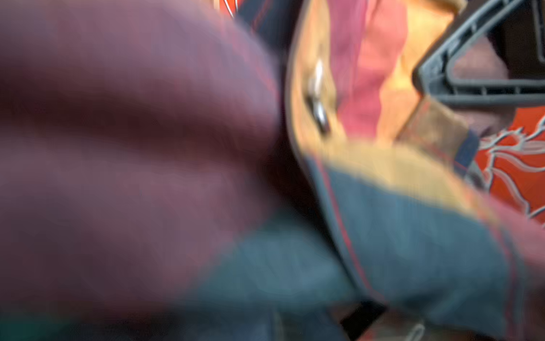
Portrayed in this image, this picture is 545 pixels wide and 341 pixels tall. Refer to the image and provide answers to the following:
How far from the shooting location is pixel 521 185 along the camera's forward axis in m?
0.553

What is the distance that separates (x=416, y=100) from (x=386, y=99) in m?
0.017

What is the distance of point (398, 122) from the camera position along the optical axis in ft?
0.319

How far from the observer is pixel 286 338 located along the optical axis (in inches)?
2.66

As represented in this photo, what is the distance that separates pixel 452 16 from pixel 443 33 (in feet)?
0.040

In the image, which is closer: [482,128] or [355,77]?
[355,77]

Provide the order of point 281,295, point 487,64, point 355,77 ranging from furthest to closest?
point 487,64
point 355,77
point 281,295

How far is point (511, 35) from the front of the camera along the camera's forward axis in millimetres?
117

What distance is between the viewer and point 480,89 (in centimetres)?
10.9

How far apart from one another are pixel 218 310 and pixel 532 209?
2.464 ft

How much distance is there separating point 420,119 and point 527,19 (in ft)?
0.226

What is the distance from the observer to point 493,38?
0.115 m

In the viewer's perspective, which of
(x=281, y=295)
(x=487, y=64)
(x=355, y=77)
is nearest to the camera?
(x=281, y=295)

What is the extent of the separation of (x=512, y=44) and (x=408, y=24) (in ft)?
0.201

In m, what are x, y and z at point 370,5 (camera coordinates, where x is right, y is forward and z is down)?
(0.035, 0.088, -0.056)

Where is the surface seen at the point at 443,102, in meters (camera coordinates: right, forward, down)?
(0.070, 0.105, -0.027)

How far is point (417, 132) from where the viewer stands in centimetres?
10.3

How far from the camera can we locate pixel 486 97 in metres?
0.109

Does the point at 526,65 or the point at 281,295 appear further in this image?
the point at 526,65

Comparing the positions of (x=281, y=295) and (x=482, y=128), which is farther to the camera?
(x=482, y=128)

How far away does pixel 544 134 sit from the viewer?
50.5 centimetres

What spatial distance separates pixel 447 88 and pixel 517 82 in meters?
0.035

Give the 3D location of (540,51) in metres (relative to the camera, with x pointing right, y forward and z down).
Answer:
(0.118, 0.113, -0.049)
